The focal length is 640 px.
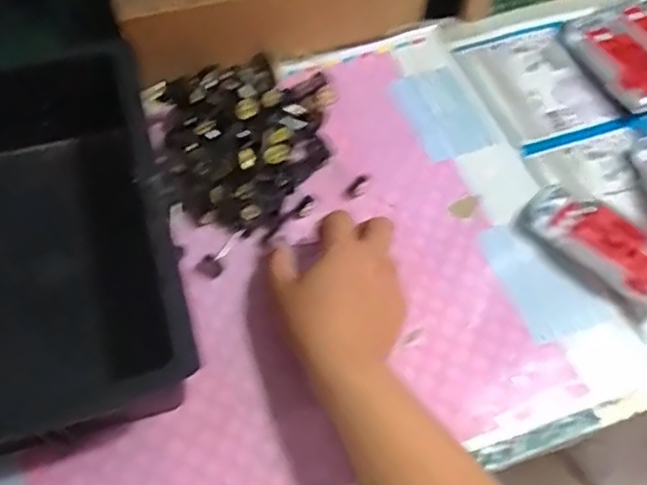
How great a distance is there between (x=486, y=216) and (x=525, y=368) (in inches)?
5.50

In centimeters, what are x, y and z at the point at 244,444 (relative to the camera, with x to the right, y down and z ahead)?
(-5.7, 14.5, 45.7)

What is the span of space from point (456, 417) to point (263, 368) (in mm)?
147

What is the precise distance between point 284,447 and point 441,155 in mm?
300

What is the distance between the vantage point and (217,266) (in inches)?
20.68

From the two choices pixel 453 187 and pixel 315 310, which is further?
pixel 453 187

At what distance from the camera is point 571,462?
3.592ft

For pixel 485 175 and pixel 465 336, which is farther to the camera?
pixel 485 175

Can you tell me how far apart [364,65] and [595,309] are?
0.321 meters

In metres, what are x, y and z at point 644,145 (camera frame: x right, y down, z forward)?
(0.299, -0.090, 0.602)

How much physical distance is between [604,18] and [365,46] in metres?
0.257

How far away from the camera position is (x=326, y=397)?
429 mm

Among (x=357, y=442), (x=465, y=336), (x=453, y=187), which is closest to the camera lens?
(x=357, y=442)

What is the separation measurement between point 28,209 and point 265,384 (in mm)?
251

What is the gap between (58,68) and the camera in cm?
53.3

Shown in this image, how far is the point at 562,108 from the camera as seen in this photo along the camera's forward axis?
25.06 inches

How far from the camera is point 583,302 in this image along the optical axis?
0.527 meters

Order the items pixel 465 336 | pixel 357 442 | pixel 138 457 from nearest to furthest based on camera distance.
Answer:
pixel 357 442
pixel 138 457
pixel 465 336

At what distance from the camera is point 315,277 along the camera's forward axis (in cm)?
46.1

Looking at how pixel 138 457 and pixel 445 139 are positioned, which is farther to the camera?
pixel 445 139

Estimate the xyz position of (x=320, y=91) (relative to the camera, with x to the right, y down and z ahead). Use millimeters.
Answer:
(-3, -138, 583)

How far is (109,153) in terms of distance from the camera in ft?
1.822

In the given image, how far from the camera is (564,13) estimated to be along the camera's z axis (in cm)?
69.9
